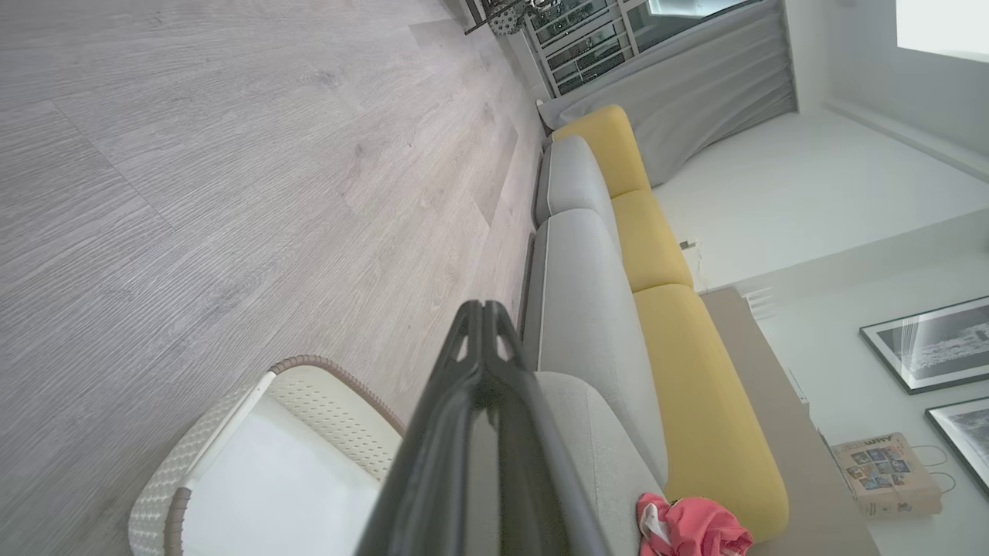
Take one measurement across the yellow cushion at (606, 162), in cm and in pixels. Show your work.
Real size ≈ 64.7 cm
Edges: (584, 116), (621, 194)
Size in the image = √((621 - 584)² + (194 - 116)²) = 86 px
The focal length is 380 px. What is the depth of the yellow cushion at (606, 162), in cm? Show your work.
Distance from the camera = focal length × real size / size in the image = 380 × 64.7 / 86 = 285.9 cm
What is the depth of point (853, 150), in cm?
253.4
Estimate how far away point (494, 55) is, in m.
2.473
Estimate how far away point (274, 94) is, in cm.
68.4
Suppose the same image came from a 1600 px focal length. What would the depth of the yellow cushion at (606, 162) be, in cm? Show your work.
Distance from the camera = focal length × real size / size in the image = 1600 × 64.7 / 86 = 1203.7 cm
